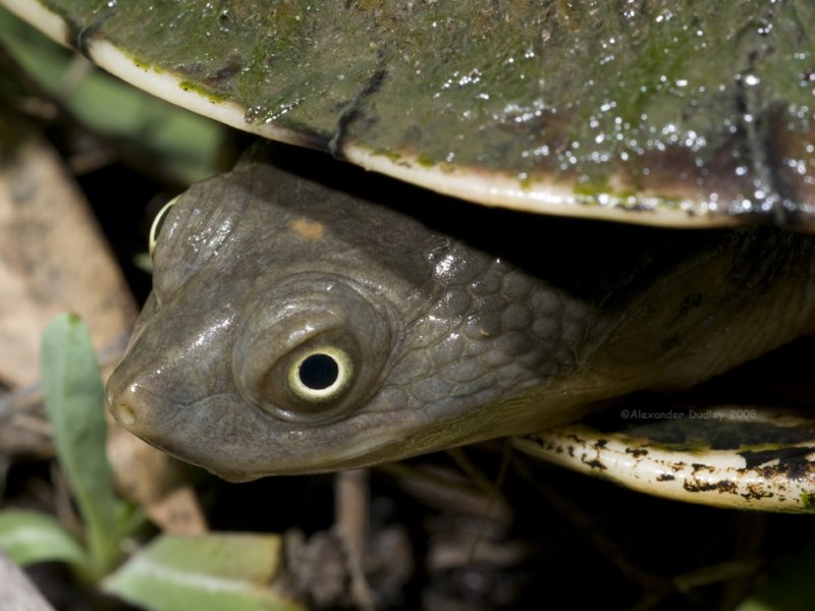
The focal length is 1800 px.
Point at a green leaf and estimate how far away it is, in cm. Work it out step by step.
Position in the image: (83, 434)
Opposite edges: (60, 316), (107, 568)
Size in pixels = √((107 - 60)² + (568 - 316)²) = 256 px
Physical size ≈ 2.6 cm
Depth = focal length · physical size / size in pixels = 1800 · 2.6 / 256 = 18.3 cm
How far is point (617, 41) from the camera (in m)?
0.146
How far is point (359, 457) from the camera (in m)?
0.161
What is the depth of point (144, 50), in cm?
16.2
